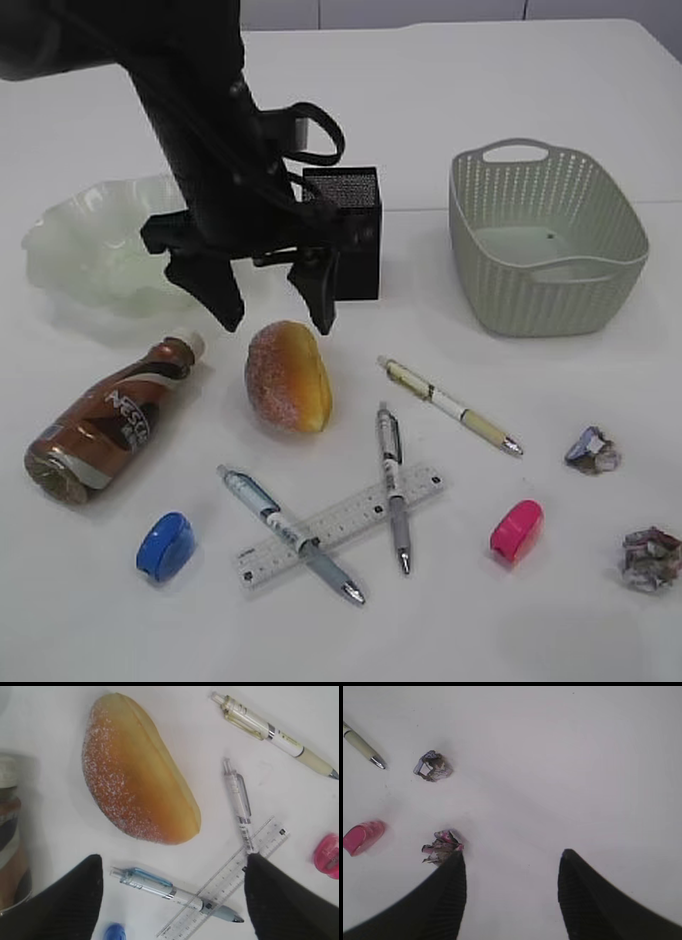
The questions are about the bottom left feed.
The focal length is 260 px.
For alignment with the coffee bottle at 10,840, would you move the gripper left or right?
left
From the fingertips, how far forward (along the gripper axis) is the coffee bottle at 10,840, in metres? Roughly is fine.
about 0.05 metres
